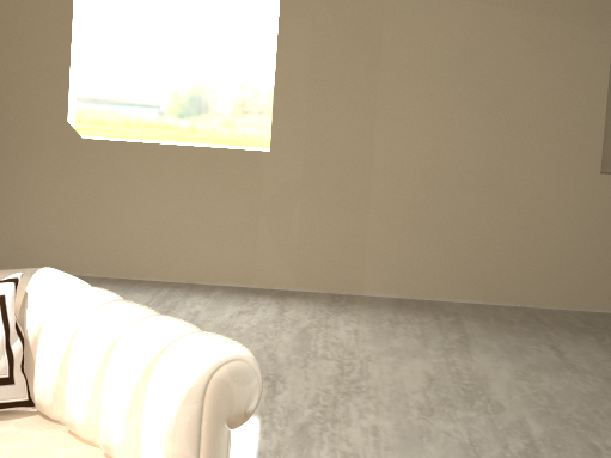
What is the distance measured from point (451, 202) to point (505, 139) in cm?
36

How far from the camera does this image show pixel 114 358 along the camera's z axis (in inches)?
62.3

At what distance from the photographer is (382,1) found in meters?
4.52

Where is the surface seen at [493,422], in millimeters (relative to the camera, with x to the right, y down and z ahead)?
(529, 544, 3034)

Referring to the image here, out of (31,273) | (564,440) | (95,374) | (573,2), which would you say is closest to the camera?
(95,374)

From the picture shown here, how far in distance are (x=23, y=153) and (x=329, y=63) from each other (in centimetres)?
140

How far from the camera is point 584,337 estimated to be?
418 cm

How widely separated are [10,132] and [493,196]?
2132 millimetres

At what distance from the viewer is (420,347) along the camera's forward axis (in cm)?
384

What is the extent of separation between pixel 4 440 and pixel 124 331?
0.79 ft

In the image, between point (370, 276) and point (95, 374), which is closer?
point (95, 374)

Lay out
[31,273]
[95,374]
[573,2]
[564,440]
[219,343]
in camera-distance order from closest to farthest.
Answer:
[219,343], [95,374], [31,273], [564,440], [573,2]

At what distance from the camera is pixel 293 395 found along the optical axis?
3.16 meters

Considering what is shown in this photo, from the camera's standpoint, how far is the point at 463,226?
4656mm

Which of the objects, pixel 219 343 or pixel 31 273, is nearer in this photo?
pixel 219 343

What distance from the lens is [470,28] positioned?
4535 millimetres

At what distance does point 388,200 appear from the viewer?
464cm

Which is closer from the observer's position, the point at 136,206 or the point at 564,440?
the point at 564,440

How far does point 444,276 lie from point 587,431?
171 cm

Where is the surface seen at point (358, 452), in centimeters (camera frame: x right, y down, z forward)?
(13, 56, 271)

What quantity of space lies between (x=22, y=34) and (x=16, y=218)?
2.65 ft

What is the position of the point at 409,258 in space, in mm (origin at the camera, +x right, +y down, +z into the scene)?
(456, 129, 4675)

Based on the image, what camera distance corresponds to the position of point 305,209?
4.65 metres
